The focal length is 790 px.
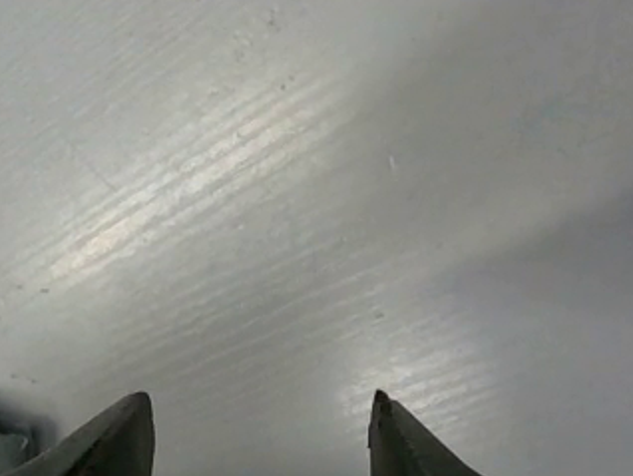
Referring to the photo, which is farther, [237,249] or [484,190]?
[237,249]

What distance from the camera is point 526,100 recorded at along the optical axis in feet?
0.678

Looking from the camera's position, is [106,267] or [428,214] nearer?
[428,214]

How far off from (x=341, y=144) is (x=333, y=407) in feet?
0.259

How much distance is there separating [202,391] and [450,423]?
3.15 inches

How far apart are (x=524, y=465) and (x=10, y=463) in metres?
0.182

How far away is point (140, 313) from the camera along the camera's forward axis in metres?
0.251

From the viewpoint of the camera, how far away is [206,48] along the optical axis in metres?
0.229

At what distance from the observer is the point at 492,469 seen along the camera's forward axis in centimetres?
22.6

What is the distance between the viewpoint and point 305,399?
0.785 ft

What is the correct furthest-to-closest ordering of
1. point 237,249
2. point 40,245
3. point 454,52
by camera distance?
point 40,245 > point 237,249 > point 454,52

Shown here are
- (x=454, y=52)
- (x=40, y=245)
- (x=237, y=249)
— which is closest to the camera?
(x=454, y=52)

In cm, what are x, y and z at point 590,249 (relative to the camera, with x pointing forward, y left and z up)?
(20.8, -7.2, -0.3)

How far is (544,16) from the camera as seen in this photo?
202mm

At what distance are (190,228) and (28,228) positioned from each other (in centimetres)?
5.9

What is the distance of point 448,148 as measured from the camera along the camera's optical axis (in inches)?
8.43

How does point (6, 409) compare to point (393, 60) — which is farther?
point (6, 409)

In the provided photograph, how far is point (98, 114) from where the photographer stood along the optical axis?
24.3 cm

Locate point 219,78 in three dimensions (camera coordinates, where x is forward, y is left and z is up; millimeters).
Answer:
(230, 28, 45)

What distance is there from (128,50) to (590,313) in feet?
0.498

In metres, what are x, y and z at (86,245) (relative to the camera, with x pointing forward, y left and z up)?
(0.252, 0.075, -0.003)

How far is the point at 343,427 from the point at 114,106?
0.120m

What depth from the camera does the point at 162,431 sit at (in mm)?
256
